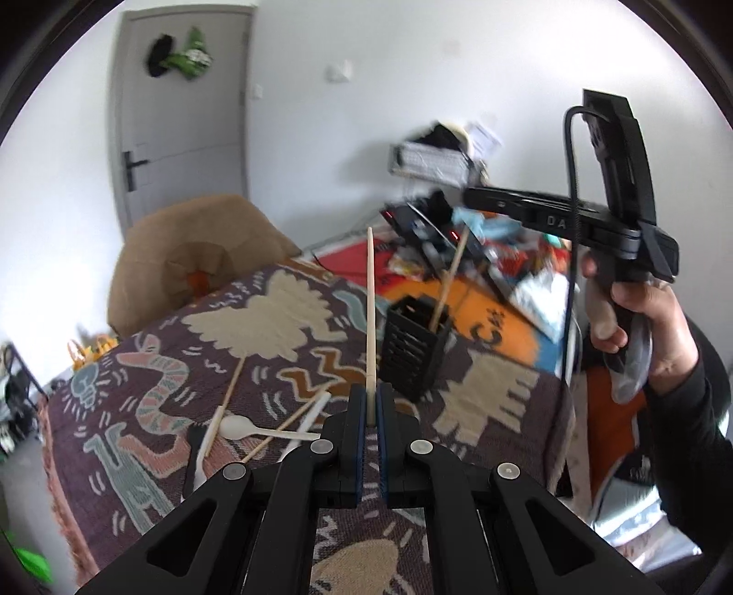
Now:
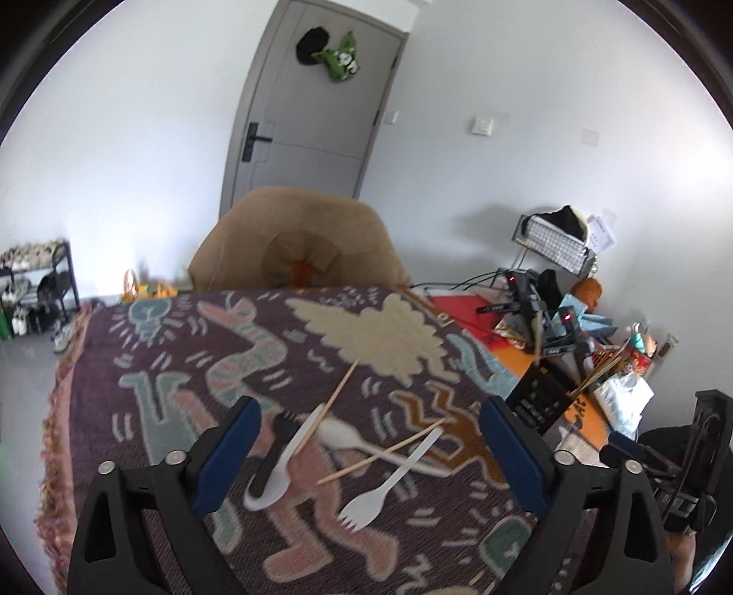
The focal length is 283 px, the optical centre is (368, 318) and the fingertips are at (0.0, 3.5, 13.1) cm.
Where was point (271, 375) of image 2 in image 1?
[180, 394]
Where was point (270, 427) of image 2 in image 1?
[185, 440]
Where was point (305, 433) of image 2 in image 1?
[209, 436]
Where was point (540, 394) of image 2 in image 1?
[410, 333]
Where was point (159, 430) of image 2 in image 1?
[119, 473]
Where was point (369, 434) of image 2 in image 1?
[263, 418]
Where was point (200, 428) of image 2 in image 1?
[143, 460]
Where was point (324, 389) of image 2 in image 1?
[222, 390]
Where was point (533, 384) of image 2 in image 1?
[394, 329]
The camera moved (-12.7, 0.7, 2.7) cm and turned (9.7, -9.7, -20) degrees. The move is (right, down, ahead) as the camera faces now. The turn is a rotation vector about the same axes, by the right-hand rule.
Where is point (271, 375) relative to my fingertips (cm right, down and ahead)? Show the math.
In image 1: (180, 394)
Lens distortion: too large to triangulate
Depth ≈ 33.7 cm
Right of the camera ≈ -12.2 cm
Down from the camera ≈ 7.2 cm
Offset = (right, down, depth) − fingertips = (-12.2, 7.2, 33.7) − (0.0, 3.5, 13.1) = (-12.2, 3.7, 20.6) cm
Between the fingers? no
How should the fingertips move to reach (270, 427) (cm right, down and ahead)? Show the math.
In image 1: (185, 440)
Lens distortion: too large to triangulate
Depth ≈ 27.0 cm
Right of the camera ≈ -10.4 cm
Down from the camera ≈ 11.6 cm
Offset = (right, down, depth) − fingertips = (-10.4, 11.6, 27.0) − (0.0, 3.5, 13.1) = (-10.4, 8.1, 13.9) cm
Between the fingers? no
